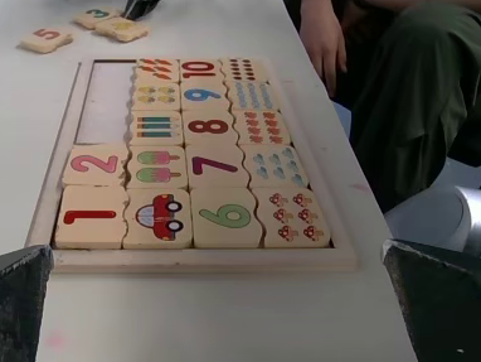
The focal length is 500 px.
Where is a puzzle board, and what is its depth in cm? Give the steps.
Pixel: (195, 169)
Opposite edges: (49, 164), (317, 164)
Size in pixels = 317 - 49 = 268 px
True size ≈ 13.5 cm
Depth = focal length × true size / size in pixels = 500 × 13.5 / 268 = 25.2 cm
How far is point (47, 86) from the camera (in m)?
0.317
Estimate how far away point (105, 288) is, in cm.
19.0
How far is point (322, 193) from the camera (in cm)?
23.6
